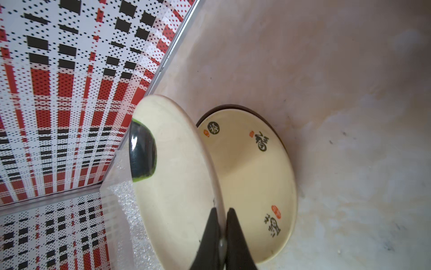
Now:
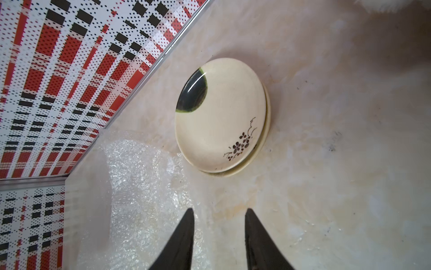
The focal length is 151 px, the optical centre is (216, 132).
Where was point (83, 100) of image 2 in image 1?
[94, 124]
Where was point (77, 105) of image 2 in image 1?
[90, 129]
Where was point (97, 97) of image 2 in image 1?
[106, 118]
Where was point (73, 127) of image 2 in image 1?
[93, 147]
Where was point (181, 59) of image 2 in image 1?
[178, 78]
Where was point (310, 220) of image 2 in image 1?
out of view
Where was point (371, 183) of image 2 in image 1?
out of view
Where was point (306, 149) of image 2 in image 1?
[344, 234]
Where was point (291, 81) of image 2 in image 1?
[320, 129]
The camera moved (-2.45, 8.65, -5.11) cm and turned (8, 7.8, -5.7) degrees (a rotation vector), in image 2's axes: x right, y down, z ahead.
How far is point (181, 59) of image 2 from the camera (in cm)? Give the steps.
Match in image 1: (178, 78)
Lens distortion: small, but non-square pixels can throw off triangulation
Depth by eye ≈ 33.6 cm
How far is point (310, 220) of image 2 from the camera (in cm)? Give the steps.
Match in image 1: out of view, so can't triangulate
Depth by eye ≈ 16.3 cm
